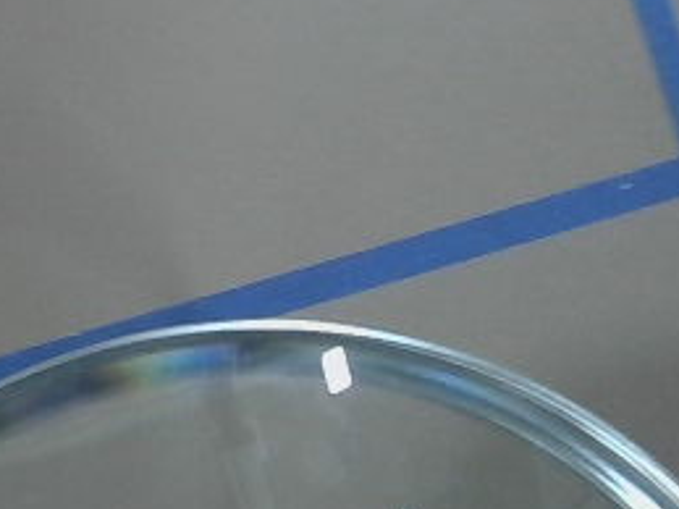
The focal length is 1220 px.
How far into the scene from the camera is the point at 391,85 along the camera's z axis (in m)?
0.325

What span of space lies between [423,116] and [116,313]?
0.314ft

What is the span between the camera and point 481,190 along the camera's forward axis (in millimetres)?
327

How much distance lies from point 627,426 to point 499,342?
0.132ft

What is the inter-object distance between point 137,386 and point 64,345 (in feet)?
0.297

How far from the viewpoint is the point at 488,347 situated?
325 millimetres

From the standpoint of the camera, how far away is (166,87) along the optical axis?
0.317m

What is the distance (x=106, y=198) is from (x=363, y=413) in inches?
4.42

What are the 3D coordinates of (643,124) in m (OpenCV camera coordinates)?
(0.079, -0.034, 0.334)

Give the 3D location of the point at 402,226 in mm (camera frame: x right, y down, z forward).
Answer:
(16, -7, 324)

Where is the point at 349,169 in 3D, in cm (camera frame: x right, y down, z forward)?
(0.3, -2.2, 32.3)

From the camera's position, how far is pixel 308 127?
1.055ft

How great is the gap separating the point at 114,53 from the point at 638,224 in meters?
0.145

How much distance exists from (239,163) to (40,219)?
54mm

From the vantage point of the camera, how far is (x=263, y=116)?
32.0 centimetres

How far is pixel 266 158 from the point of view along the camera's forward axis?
12.59 inches

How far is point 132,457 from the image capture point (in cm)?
22.9

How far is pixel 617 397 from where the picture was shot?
329mm
